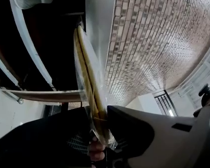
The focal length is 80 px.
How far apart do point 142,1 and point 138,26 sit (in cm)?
25.9

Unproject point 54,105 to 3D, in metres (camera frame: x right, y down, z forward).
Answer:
(-1.000, 0.482, 1.378)

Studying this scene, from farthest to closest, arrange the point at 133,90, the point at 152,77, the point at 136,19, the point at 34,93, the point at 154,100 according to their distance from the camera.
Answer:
the point at 154,100 → the point at 133,90 → the point at 152,77 → the point at 136,19 → the point at 34,93

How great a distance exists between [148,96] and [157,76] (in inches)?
43.01

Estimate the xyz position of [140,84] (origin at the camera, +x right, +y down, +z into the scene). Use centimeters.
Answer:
(83.4, 3.3, 174.8)

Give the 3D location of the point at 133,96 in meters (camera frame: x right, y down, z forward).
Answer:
(0.904, 0.416, 2.390)

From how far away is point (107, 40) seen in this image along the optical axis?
21.5 cm

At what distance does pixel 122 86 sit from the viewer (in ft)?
5.432

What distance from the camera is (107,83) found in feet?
4.615

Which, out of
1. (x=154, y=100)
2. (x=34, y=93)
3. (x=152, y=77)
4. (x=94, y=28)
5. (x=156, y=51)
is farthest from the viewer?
(x=154, y=100)

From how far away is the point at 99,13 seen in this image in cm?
14.1

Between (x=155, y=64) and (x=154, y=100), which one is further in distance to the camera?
(x=154, y=100)

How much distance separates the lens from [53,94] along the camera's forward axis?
1.485 feet

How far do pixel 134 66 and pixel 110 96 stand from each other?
3.609ft

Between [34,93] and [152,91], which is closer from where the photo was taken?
[34,93]

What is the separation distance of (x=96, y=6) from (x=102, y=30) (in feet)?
0.237

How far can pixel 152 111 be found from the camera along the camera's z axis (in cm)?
221.3

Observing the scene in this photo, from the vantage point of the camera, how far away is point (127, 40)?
0.745 m

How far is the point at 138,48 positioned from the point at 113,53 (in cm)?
33.7

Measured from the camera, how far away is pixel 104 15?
14.8 centimetres

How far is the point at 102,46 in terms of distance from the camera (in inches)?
8.96

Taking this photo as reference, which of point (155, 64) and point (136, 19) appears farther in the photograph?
point (155, 64)

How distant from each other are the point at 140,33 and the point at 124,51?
0.297m
